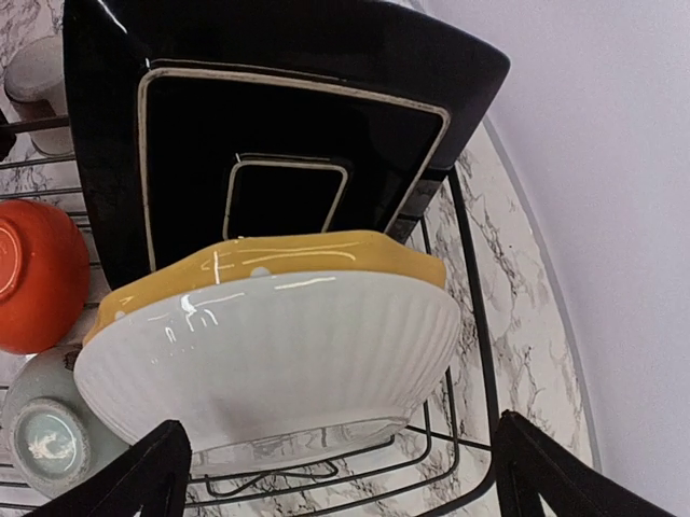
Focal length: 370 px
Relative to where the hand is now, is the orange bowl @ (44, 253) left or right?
Left.
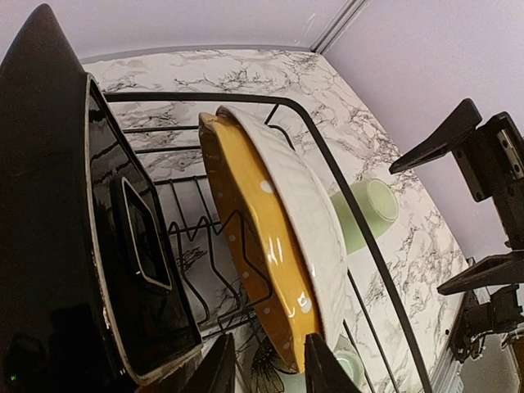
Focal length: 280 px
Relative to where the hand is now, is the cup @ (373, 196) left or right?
Right.
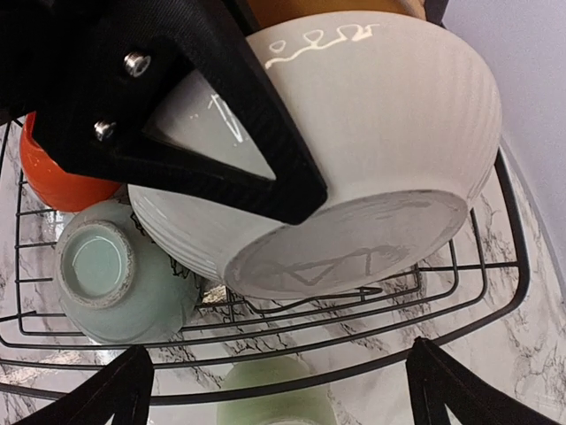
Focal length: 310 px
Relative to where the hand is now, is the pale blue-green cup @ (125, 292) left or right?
Left.
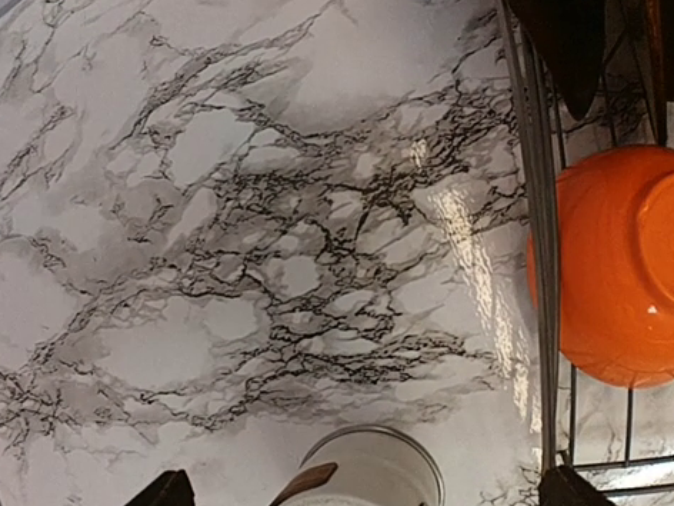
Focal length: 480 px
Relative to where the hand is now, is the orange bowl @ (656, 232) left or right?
Right.
